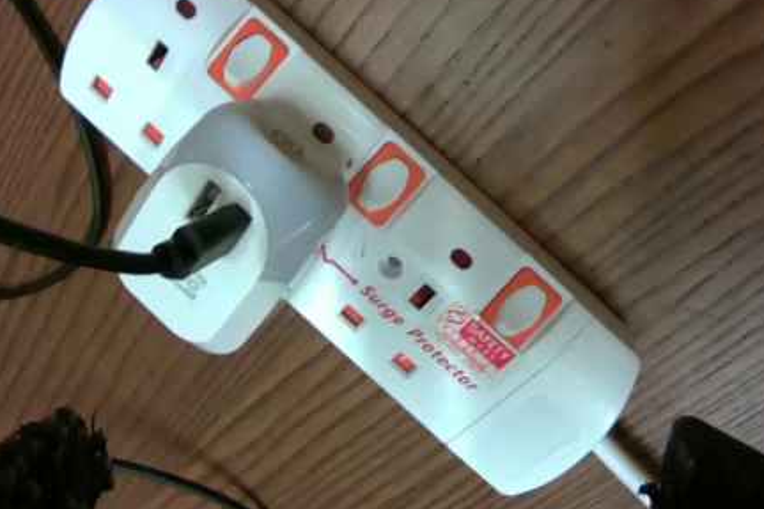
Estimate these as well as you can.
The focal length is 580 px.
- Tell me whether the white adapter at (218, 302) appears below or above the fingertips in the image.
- Above
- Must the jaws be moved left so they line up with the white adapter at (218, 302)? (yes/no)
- Yes
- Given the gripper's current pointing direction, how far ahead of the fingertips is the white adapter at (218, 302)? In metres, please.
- About 0.060 metres
